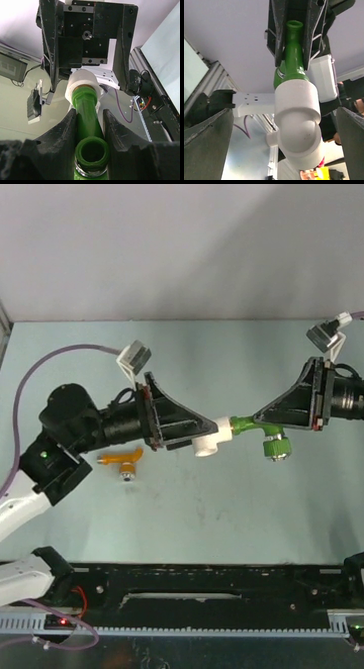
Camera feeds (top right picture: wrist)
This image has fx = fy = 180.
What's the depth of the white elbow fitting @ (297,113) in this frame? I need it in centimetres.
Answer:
About 13.2 centimetres from the camera.
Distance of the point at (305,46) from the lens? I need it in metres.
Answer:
I'd estimate 0.183 metres.
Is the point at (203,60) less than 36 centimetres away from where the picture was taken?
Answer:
nope
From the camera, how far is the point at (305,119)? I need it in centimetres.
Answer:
It's about 13.1 centimetres away.
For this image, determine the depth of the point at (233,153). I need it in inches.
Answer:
I'd estimate 27.1 inches.
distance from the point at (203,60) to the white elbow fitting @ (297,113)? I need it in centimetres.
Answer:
approx 72.7 centimetres
